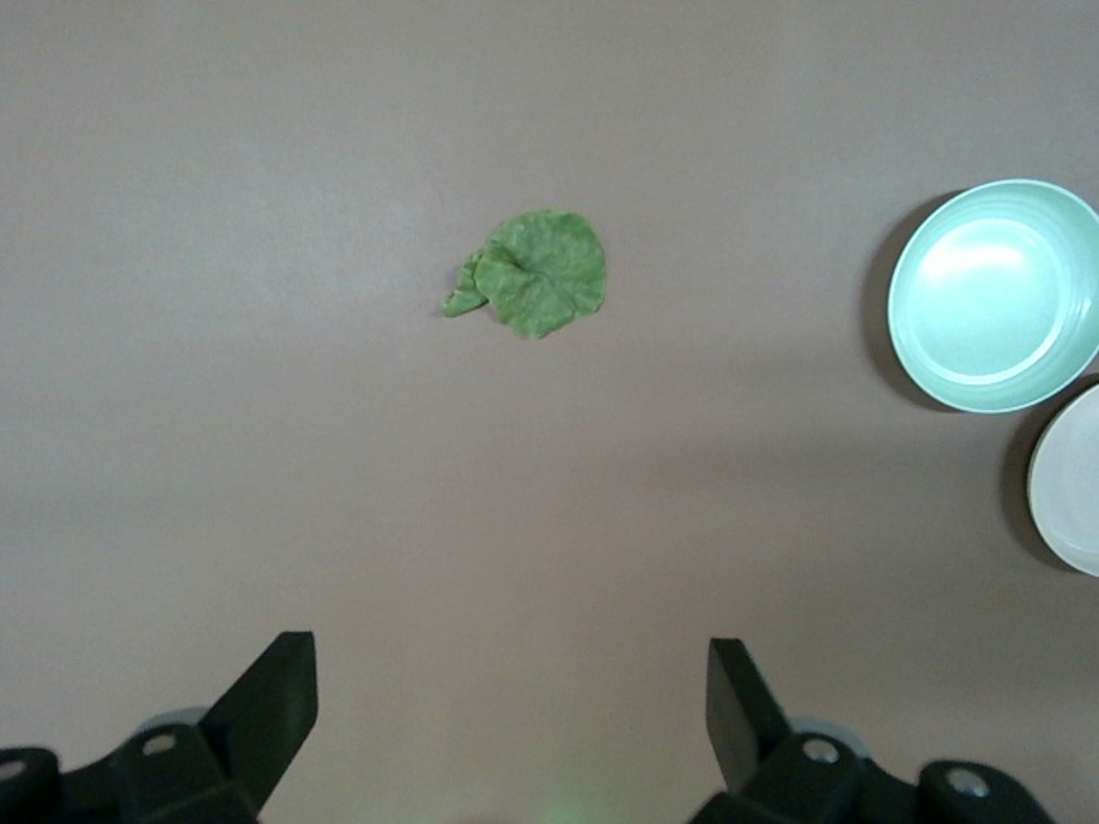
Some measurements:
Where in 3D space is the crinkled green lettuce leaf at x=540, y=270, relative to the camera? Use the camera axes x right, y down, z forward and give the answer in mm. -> (-13, -130, 582)
